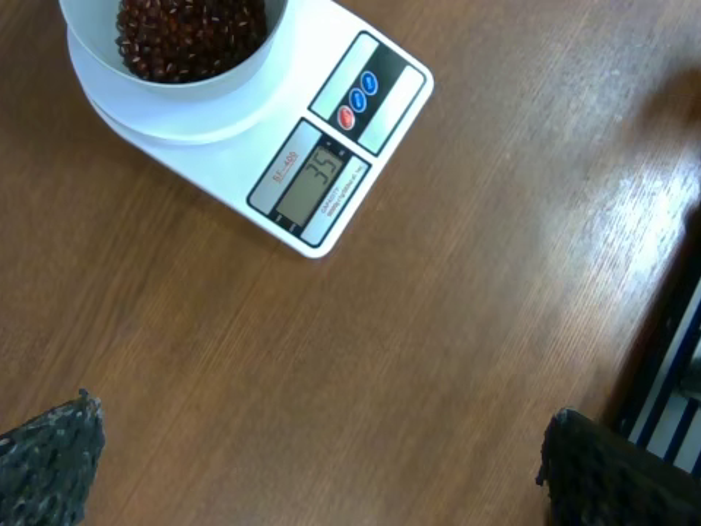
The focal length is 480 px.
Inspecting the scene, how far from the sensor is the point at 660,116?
0.357 meters

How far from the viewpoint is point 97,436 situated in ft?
0.300

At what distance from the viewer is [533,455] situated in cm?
32.3

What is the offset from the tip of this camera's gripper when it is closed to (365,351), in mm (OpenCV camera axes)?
(15, 25, 223)

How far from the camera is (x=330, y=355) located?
0.315 m

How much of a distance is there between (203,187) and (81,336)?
0.126 m

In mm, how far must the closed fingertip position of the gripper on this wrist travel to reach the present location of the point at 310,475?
236

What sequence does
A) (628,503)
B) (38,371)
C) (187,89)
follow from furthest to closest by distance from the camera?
(38,371) > (187,89) > (628,503)

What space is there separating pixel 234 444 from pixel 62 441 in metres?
0.242

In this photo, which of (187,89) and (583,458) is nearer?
(583,458)

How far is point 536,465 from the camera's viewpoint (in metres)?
0.322

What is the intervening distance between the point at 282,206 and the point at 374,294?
8.5 centimetres

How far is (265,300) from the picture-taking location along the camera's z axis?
0.314 m

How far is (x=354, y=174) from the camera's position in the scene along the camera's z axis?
313 mm

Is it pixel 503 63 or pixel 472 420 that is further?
pixel 503 63

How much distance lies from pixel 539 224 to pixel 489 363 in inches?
4.08

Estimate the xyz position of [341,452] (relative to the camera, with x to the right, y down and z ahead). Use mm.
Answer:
(-6, 124, 309)

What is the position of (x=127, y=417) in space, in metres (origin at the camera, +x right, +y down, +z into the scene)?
(-0.143, 0.099, 0.298)

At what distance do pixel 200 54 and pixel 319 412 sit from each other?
9.26 inches

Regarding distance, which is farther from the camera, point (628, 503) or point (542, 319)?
point (542, 319)

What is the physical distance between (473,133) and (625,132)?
114 mm

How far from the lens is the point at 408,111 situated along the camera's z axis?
1.057ft

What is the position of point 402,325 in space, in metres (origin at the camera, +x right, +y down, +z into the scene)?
(0.035, 0.042, 0.322)

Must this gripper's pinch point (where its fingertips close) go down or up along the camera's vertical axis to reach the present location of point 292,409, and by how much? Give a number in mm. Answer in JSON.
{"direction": "down", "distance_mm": 62}

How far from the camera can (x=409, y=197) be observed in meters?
0.331

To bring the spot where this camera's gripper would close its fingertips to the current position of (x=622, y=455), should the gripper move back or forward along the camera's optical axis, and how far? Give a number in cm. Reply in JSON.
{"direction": "back", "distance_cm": 1.8}

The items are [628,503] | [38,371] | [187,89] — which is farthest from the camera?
[38,371]
